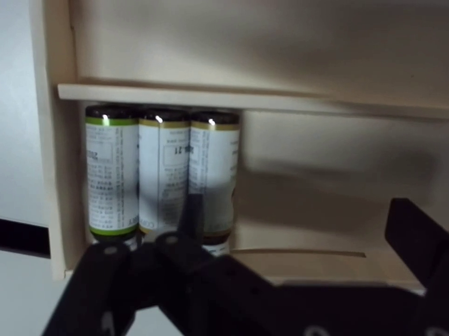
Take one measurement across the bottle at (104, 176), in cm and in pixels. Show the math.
Physical size: about 2.3 cm
Edges: (87, 176), (138, 177)
Apparent size = sqrt((138 - 87)^2 + (177 - 176)^2) = 51 px
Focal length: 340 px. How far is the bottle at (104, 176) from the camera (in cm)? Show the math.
Distance from the camera = focal length * physical size / apparent size = 340 * 2.3 / 51 = 15.3 cm
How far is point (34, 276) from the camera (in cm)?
19.4
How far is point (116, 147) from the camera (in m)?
0.156
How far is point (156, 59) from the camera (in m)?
0.165
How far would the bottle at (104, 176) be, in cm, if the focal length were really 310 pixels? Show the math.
Distance from the camera = focal length * physical size / apparent size = 310 * 2.3 / 51 = 14.0 cm
